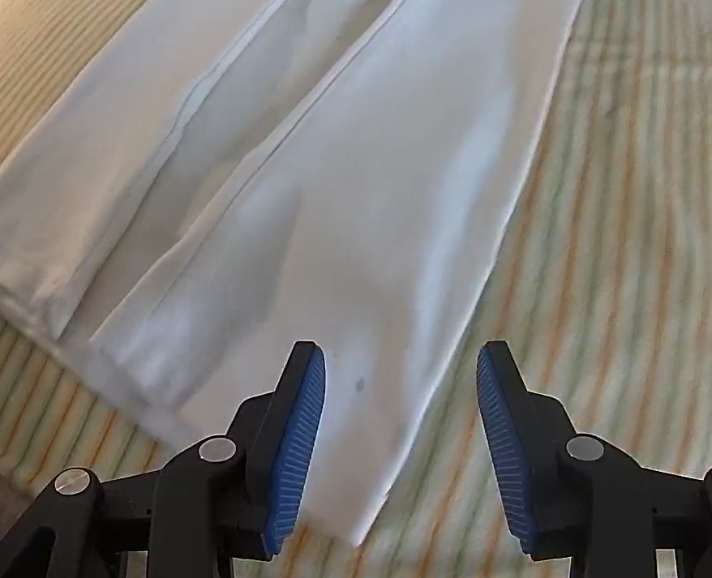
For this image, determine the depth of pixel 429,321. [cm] 14.5 centimetres
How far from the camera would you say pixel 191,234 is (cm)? 16.6 centimetres
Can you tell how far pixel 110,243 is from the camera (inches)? 6.7 inches
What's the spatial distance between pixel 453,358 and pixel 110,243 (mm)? 129 millimetres
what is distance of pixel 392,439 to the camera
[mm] 130 millimetres
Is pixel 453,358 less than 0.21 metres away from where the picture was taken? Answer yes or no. Yes
